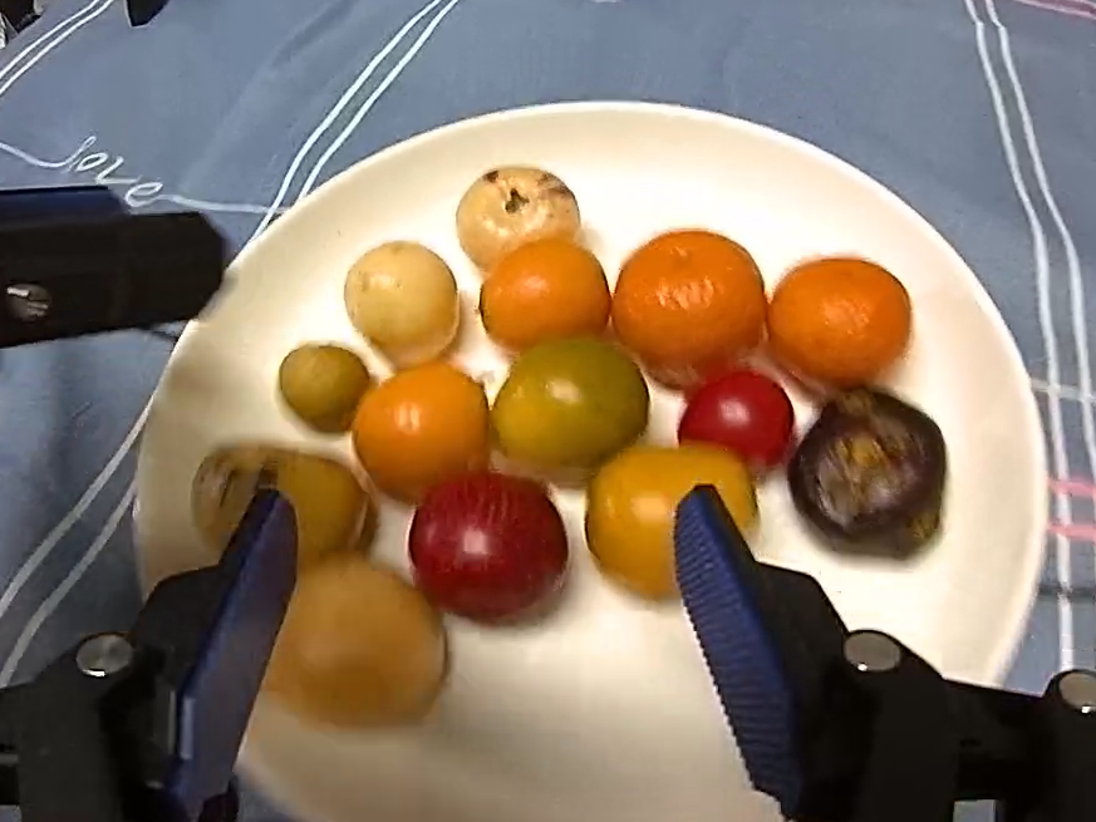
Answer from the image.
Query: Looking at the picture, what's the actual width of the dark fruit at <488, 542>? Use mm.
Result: 38
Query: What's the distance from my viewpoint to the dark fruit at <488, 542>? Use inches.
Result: 6.6
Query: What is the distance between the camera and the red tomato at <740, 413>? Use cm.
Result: 19.3
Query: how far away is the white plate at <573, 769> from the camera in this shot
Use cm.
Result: 16.1
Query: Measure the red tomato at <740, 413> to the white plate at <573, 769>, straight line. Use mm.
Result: 100
